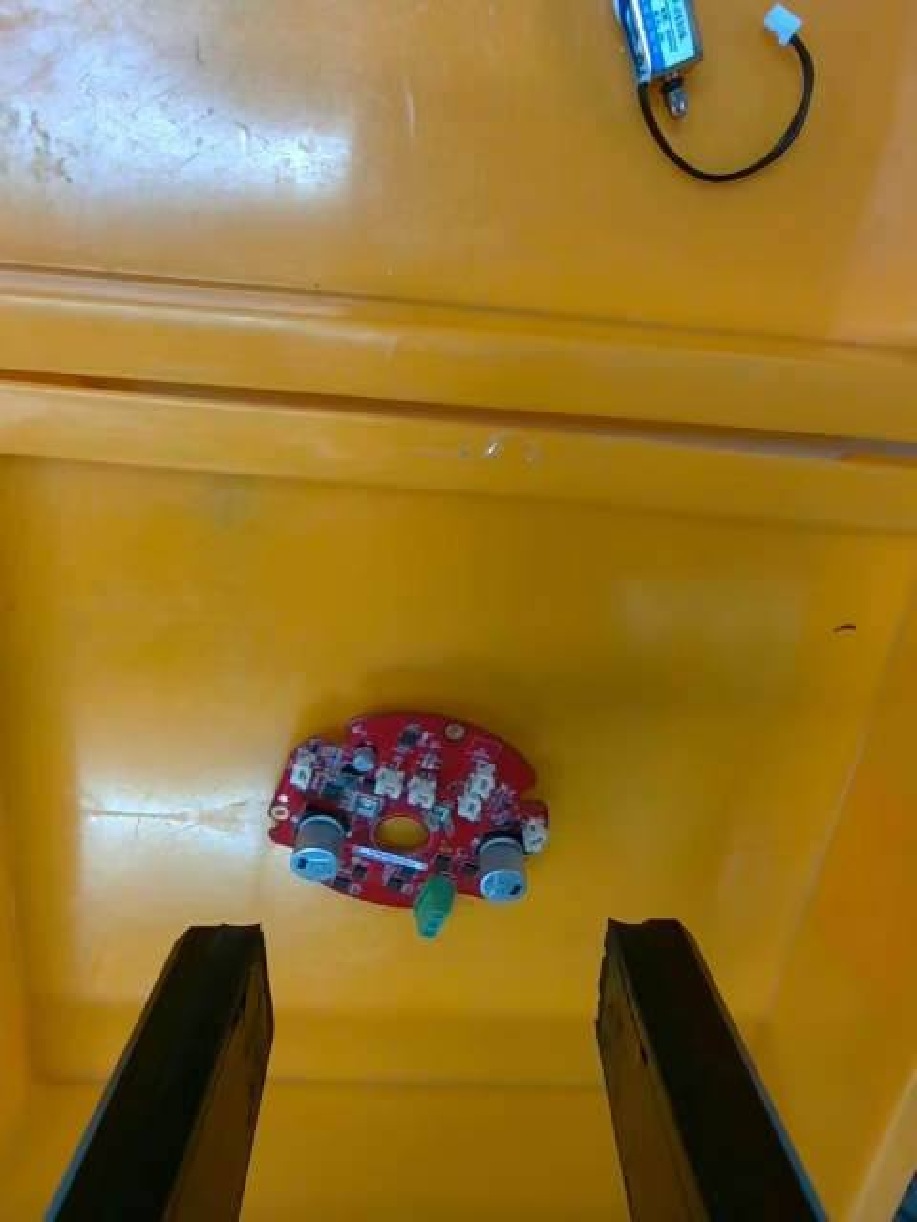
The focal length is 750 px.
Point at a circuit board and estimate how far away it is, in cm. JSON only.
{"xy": [402, 799], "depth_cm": 24.6}
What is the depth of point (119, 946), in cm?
27.6
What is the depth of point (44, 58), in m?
0.18
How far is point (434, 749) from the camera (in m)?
0.24
